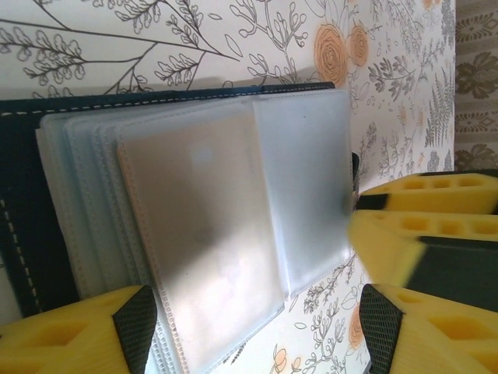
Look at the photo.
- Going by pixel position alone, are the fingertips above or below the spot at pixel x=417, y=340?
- The fingertips appear above the spot at pixel x=417, y=340 in the camera image.
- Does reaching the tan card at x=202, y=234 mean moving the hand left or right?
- Confirmed: left.
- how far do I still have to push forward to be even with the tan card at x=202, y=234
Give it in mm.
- 18 mm forward.
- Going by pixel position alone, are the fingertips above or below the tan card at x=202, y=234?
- The fingertips appear below the tan card at x=202, y=234 in the image.
